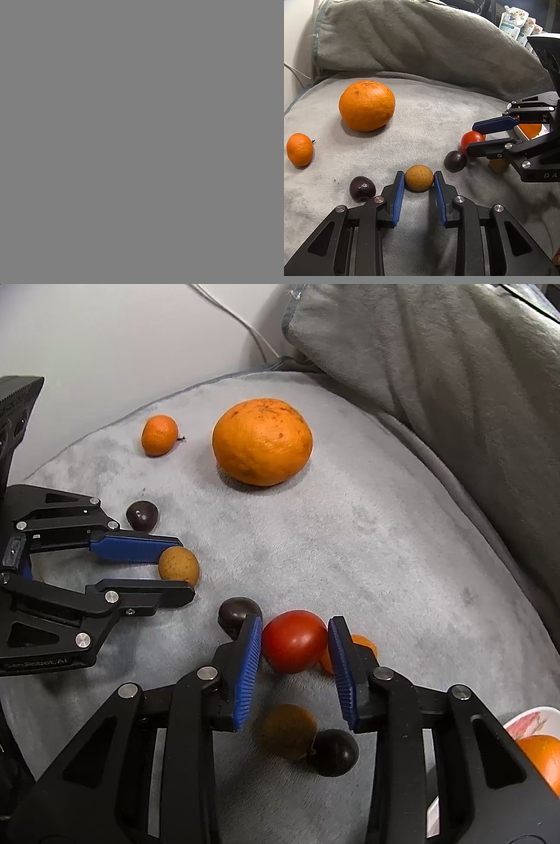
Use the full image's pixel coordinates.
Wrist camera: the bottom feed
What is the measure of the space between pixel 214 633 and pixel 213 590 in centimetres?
2.6

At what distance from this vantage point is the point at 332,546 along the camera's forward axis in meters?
0.171

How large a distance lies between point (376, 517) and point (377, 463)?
60mm

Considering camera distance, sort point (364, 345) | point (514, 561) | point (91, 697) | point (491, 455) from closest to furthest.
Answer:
point (91, 697), point (491, 455), point (514, 561), point (364, 345)

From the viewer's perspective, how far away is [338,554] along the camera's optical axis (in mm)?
168

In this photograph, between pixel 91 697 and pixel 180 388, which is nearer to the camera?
pixel 91 697

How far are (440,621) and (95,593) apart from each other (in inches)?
7.82

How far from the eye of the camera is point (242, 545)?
0.170 meters

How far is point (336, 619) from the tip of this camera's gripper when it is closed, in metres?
0.024

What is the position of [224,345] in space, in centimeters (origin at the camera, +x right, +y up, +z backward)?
(-7.3, 27.0, -24.2)

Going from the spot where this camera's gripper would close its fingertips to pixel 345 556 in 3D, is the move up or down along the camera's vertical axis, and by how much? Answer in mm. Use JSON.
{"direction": "up", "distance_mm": 37}

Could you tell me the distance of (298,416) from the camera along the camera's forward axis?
16.8 centimetres

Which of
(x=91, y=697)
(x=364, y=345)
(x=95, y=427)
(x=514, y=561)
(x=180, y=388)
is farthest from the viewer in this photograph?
(x=180, y=388)

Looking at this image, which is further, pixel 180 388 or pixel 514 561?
pixel 180 388

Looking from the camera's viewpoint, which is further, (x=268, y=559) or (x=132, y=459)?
(x=132, y=459)

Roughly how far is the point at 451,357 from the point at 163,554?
9.99 inches

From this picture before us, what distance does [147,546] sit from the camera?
0.148 meters

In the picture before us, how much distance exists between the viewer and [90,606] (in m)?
0.098

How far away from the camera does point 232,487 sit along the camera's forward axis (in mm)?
192

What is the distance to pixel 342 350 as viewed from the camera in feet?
0.685

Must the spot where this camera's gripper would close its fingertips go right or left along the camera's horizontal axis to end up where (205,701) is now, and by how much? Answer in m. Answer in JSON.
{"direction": "left", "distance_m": 0.030}

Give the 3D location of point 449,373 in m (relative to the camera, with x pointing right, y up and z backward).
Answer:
(0.132, 0.149, -0.136)

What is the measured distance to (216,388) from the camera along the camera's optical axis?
26.2 centimetres

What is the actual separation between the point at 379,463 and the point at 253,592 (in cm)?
15.3

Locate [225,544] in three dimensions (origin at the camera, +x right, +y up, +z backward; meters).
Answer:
(-0.036, 0.013, -0.170)

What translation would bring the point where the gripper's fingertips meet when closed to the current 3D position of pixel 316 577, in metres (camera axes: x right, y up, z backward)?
(0.015, 0.024, -0.031)

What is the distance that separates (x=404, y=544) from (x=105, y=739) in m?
0.194
